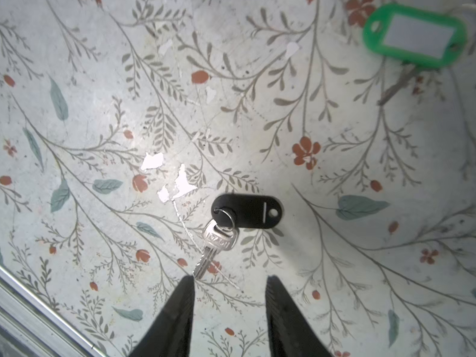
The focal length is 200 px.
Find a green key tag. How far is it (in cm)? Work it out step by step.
Pixel: (414, 35)
Edges: (366, 22), (463, 48)
Size in the image = √((463 - 366)² + (48 - 22)²) = 100 px
True size ≈ 5.0 cm
Depth = focal length · true size / size in the image = 200 · 5.0 / 100 = 10.0 cm
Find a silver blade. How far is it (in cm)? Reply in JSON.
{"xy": [204, 263], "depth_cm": 15.7}
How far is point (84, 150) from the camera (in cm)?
14.4
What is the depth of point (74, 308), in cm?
18.2
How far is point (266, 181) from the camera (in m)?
0.136
